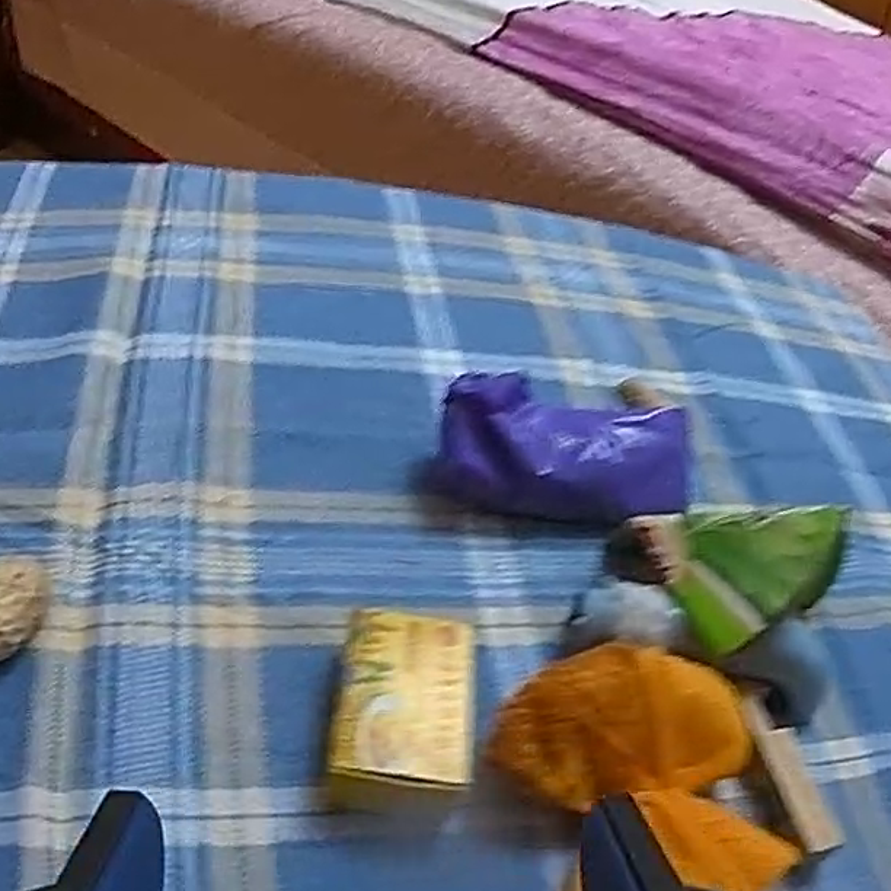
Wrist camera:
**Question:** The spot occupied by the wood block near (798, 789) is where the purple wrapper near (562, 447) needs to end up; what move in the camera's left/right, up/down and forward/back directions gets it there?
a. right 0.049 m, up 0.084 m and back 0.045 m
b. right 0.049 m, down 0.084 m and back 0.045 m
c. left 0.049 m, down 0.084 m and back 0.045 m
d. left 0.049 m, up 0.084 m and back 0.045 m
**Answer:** b

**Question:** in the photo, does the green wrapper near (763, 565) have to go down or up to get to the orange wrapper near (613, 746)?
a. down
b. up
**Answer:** a

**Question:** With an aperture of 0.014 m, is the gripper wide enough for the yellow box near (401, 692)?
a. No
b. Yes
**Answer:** a

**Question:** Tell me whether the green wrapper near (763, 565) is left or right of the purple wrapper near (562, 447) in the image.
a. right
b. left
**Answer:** a

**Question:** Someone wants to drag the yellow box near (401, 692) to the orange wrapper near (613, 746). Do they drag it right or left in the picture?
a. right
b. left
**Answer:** a

